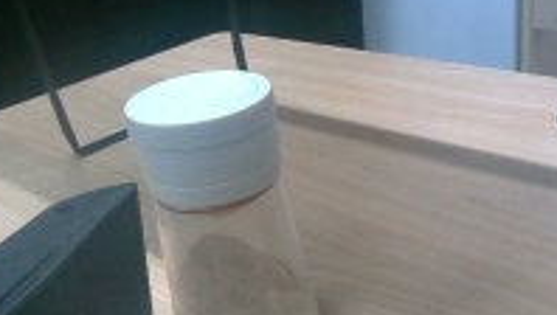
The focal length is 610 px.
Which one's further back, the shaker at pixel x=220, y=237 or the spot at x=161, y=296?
the spot at x=161, y=296
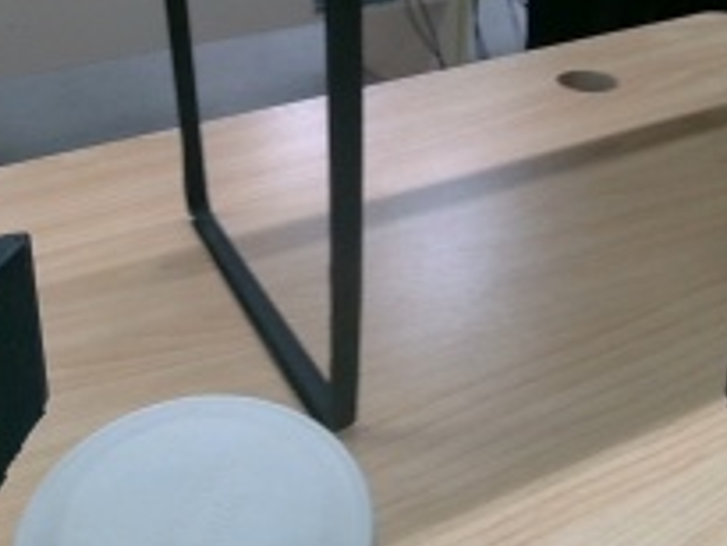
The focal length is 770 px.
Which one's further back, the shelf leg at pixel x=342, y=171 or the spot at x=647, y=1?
the spot at x=647, y=1
